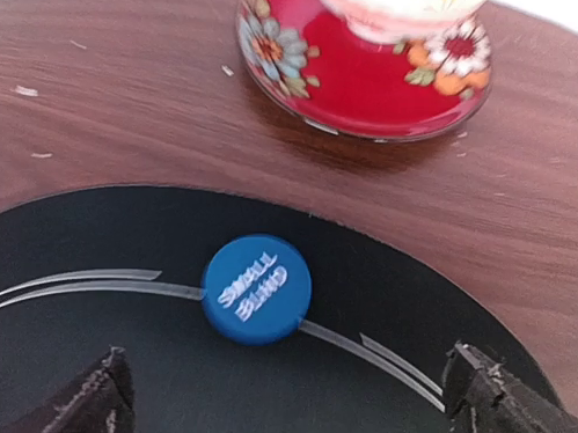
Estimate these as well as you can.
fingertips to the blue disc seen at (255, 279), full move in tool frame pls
In the end effector's own frame, reaching the blue disc seen at (255, 279) takes a move of 1.6 cm left, 3.1 cm down and 7.8 cm forward.
